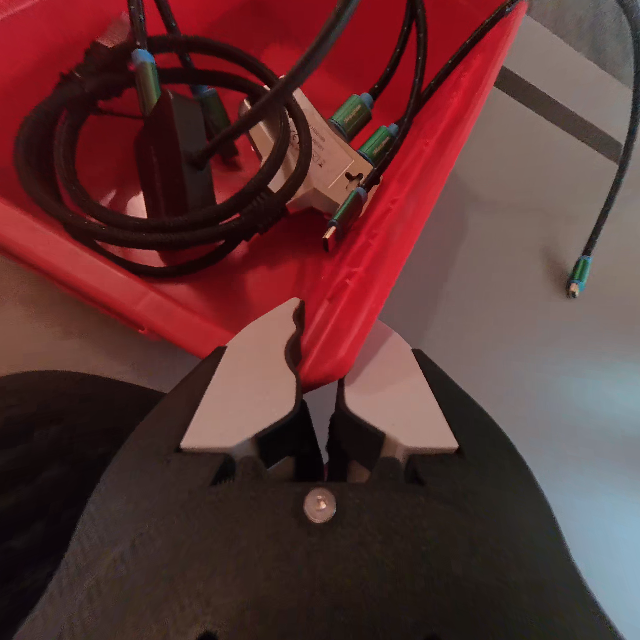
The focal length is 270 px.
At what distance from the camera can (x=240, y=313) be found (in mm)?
170

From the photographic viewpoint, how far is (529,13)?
196.3cm

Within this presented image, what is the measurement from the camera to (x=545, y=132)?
1.053 feet

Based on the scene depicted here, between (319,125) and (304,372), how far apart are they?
0.145 metres

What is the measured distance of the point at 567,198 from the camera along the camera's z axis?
0.300 metres

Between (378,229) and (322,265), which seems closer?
(378,229)

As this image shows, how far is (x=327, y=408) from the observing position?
172 millimetres

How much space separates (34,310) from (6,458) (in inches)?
2.85

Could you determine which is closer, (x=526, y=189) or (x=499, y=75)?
(x=526, y=189)

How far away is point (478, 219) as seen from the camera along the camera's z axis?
0.253 metres

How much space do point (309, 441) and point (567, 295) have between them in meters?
0.284

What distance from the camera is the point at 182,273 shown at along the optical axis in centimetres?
15.9

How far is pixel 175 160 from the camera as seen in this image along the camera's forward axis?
12.6 centimetres

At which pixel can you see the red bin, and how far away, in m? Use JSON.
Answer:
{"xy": [349, 311], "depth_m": 0.096}

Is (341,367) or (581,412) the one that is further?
(581,412)

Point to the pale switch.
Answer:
[315, 163]

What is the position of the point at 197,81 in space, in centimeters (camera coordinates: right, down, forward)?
(-6.7, -13.1, 14.7)

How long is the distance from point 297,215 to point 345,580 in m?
0.197

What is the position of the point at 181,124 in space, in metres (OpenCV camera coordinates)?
(-0.064, -0.091, 0.124)

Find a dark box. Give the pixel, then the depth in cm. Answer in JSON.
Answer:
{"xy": [173, 156], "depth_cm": 12.6}

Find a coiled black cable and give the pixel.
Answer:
(166, 221)
